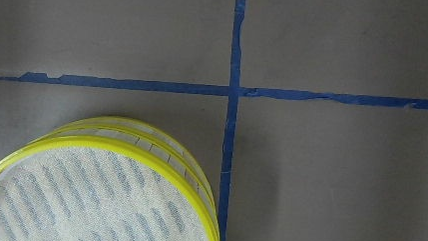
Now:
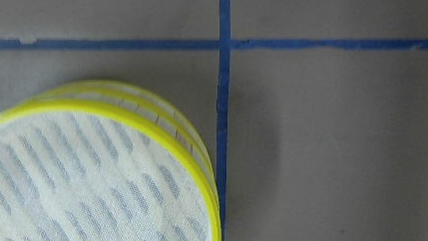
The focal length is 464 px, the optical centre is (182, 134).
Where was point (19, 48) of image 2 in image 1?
[45, 82]
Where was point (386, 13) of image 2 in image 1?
[383, 74]
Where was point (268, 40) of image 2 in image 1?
[274, 91]
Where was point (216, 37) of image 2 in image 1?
[227, 84]
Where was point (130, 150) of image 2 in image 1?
[142, 186]
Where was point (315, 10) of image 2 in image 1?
[319, 67]
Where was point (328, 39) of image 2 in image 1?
[329, 94]
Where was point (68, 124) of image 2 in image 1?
[87, 158]
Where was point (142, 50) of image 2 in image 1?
[157, 92]
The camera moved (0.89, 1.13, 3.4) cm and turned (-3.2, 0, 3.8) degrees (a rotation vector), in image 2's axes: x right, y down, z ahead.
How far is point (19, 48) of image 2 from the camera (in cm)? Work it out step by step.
In image 1: (45, 82)
Lens distortion: small
Without the rotation = (45, 82) rotated by (3.2, 0, -3.8) degrees = (40, 65)
Parallax in x = 40 - 19 = 21 px
Pixels from centre = 40 - 182 = -142 px
Depth = (focal length * move right - pixels from centre * move ahead) / parallax = (464 * 0.89 - (-142) * 3.4) / 21 = (412.96 - (-482.8)) / 21 = 895.76 / 21 = 42.7 cm
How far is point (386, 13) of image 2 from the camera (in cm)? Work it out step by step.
In image 1: (383, 74)
Lens distortion: small
Without the rotation = (383, 74) rotated by (3.2, 0, -3.8) degrees = (380, 34)
Parallax in y = 34 - 13 = 21 px
Pixels from centre = 34 - 134 = -100 px
Depth = (focal length * move down - pixels from centre * move ahead) / parallax = (464 * 1.13 - (-100) * 3.4) / 21 = (524.32 - (-340)) / 21 = 864.32 / 21 = 41.2 cm
